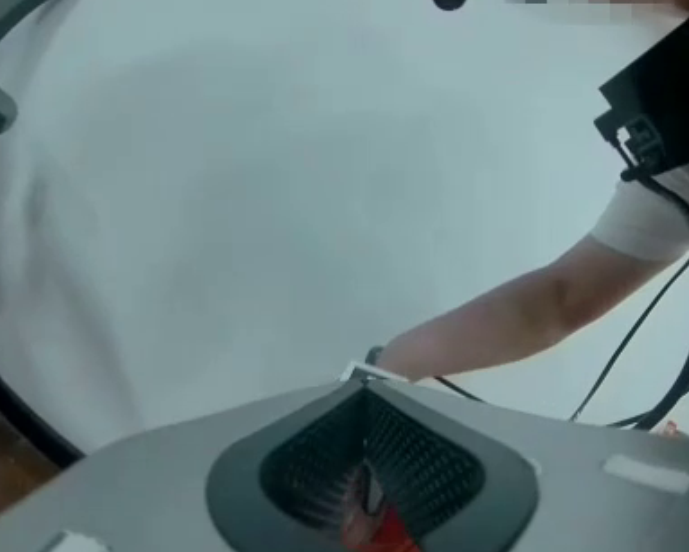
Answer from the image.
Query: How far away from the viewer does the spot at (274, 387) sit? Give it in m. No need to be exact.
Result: About 0.41 meters.
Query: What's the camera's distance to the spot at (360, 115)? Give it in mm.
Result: About 402 millimeters.
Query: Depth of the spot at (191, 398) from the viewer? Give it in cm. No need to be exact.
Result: About 40 centimeters.
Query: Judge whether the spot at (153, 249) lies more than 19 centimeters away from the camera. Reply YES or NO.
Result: YES.
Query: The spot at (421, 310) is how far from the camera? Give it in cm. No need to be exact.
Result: About 43 centimeters.
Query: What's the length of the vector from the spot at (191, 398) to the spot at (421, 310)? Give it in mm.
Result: About 403 millimeters.
